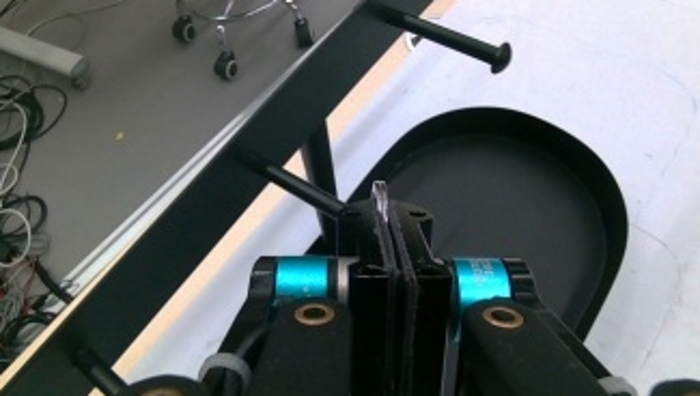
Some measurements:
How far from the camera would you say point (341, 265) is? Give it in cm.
8.8 centimeters
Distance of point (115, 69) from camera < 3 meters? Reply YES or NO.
YES
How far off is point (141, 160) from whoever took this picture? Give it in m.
1.224 meters
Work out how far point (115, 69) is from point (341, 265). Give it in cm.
152.5 centimeters
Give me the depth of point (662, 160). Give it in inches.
12.6 inches
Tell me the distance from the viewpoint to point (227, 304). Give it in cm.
30.5 centimeters
